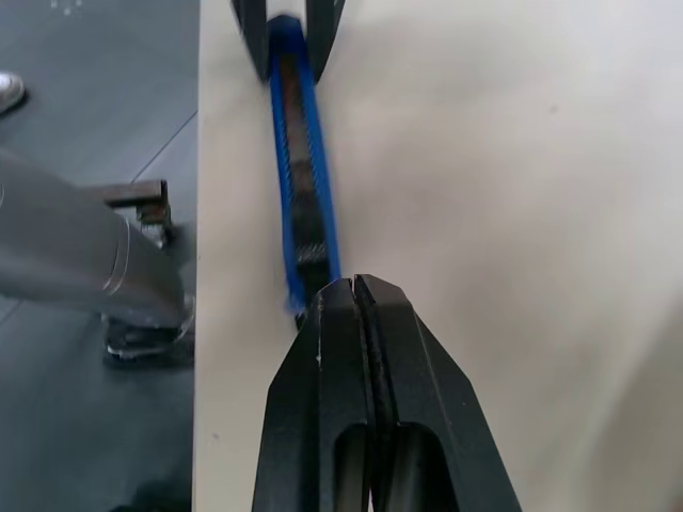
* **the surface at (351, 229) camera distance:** 133 mm
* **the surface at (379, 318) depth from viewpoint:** 74 mm
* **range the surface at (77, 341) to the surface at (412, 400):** 909 mm
